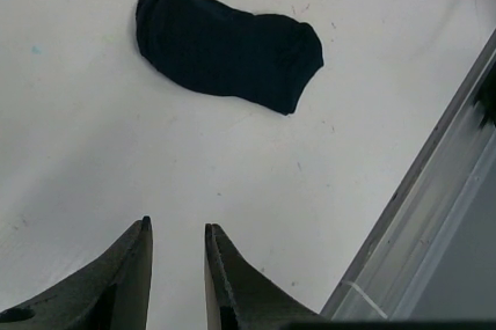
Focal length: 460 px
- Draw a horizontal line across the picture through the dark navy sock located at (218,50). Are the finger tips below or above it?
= below
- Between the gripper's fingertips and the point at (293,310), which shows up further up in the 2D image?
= the gripper's fingertips
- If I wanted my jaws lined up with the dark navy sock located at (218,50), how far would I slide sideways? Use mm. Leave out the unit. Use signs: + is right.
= 23
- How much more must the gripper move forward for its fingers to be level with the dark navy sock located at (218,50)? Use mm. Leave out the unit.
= 259
